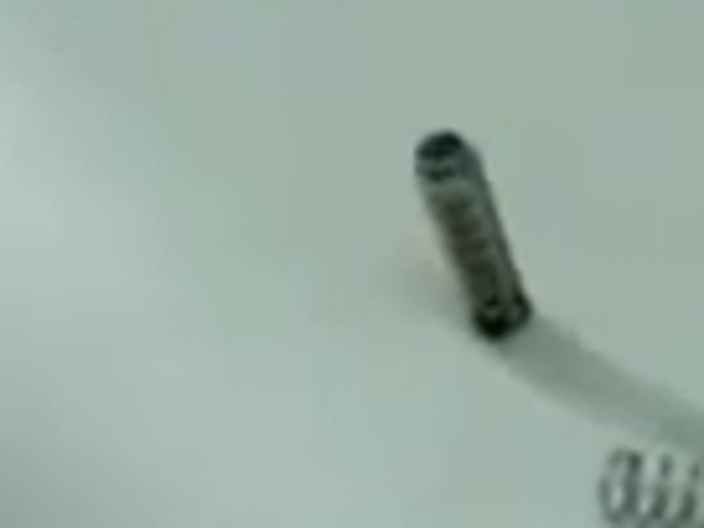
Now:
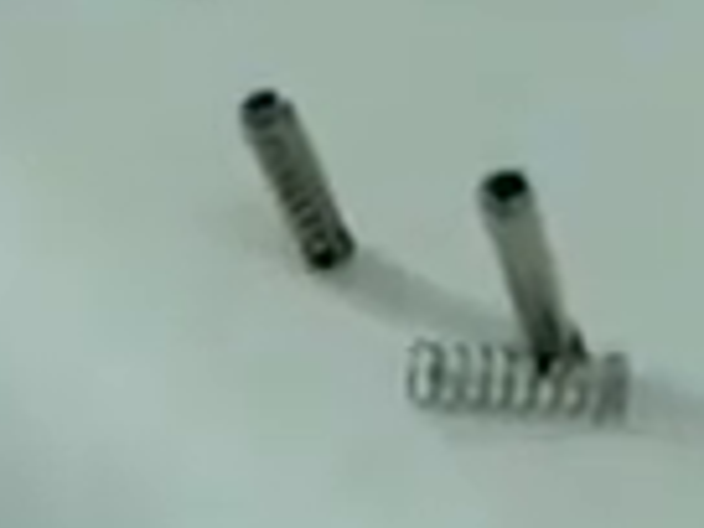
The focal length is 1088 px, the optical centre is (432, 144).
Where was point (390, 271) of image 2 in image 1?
[565, 344]
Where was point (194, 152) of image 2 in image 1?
[353, 189]
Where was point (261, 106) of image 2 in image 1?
[441, 153]
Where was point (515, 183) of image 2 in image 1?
out of view
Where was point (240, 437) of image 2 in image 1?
out of view
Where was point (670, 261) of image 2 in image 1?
out of view
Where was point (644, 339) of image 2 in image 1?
out of view
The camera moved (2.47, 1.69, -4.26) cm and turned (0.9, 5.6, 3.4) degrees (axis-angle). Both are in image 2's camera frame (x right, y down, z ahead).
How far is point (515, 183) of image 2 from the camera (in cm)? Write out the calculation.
Same point in image 1: out of view, so can't triangulate
Depth by eye ≈ 23.5 cm
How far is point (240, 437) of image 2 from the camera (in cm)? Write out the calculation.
Same point in image 1: out of view, so can't triangulate
Depth by eye ≈ 27.2 cm
